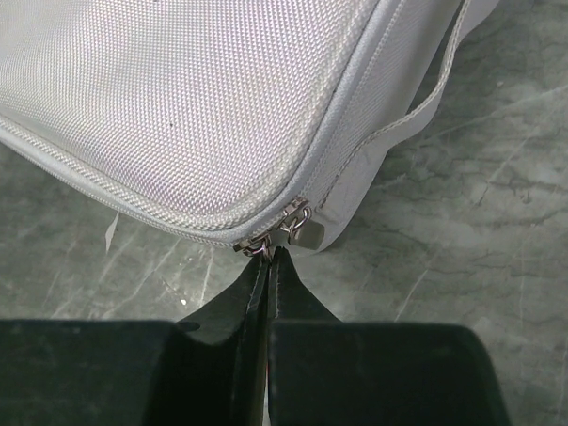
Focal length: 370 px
Q: Could you estimate how far pixel (87,5) is from the camera? Report lengths in millimetres. No need to be exact. Reply in plain English.
A: It's about 139 millimeters away.
Q: Can you tell me whether pixel (339,271) or pixel (17,135) is closer to the camera? Reply in plain English.
A: It looks like pixel (17,135) is nearer.
Q: How far off is pixel (332,204) from whoever took this picture? Report lengths in millimetres. No need to be exact. Reply in plain English.
A: 144 millimeters.
Q: What is the distance between the camera and pixel (558,95)? Report lengths in millimetres. No need to be exact. Reply in plain English.
A: About 176 millimeters.
Q: does the camera sit more than 90 millimeters from pixel (382,204)
A: yes
